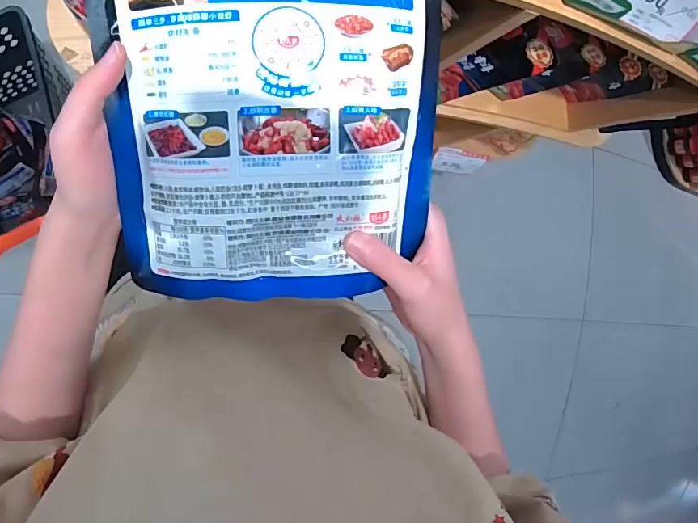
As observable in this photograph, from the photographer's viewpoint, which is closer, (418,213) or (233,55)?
(233,55)

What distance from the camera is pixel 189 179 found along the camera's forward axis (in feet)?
0.771

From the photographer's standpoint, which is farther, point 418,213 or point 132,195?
point 418,213

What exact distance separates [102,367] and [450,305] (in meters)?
0.252

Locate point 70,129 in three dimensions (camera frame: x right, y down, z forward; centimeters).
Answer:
(-11.9, -6.2, 19.0)

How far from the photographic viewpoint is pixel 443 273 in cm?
29.5

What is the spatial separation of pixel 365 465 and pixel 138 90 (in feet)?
0.696

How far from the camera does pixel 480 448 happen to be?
0.356 m

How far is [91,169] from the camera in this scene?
8.22 inches

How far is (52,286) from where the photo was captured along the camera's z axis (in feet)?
0.804

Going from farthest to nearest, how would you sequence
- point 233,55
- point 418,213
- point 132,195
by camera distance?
point 418,213 > point 132,195 > point 233,55

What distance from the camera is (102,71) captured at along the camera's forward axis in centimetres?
18.3

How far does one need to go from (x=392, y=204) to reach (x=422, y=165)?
0.102ft

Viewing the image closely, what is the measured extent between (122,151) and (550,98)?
0.775 meters

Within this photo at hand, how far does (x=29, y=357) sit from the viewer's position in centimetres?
25.7

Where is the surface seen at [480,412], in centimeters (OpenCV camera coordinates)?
(10.2, 10.6, 34.8)

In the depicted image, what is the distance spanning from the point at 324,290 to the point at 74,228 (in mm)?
145

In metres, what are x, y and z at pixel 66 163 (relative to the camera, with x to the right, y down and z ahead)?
(-0.127, -0.049, 0.200)

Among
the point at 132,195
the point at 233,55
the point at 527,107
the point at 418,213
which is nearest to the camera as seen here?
the point at 233,55

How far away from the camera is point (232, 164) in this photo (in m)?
0.236

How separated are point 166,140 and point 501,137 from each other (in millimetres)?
979

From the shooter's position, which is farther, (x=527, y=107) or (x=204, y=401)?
(x=527, y=107)

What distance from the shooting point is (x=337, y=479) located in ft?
0.679
